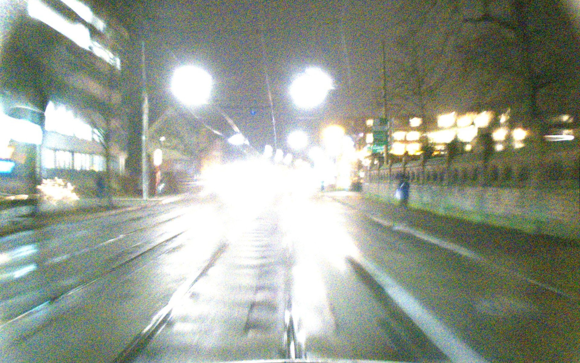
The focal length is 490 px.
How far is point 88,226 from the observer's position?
56.9 ft

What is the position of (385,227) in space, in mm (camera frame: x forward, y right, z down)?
(18288, 3422, 1746)

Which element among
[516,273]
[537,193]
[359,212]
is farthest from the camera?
[359,212]

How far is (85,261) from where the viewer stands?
935 cm

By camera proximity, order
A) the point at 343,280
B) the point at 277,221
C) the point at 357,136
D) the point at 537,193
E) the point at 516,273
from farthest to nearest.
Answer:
the point at 357,136 → the point at 277,221 → the point at 537,193 → the point at 516,273 → the point at 343,280

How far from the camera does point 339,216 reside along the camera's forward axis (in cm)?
2155

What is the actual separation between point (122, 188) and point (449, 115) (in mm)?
27962

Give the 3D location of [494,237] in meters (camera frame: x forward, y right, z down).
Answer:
(13.14, 5.37, 1.50)

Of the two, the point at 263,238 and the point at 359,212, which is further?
the point at 359,212

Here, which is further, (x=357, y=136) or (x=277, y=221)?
(x=357, y=136)

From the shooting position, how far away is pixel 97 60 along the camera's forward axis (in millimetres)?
22754

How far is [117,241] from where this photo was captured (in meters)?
12.4

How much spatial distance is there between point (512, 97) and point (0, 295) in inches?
871

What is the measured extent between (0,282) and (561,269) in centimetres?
918

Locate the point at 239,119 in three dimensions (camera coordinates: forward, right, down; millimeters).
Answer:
(35174, -4009, -4049)

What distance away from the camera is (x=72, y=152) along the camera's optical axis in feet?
162

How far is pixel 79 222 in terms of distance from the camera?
1955cm

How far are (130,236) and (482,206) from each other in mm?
11146

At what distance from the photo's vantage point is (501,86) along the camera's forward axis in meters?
25.6

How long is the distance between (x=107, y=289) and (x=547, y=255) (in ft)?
27.3

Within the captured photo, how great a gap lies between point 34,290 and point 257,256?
14.1 ft

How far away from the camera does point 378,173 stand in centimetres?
3381
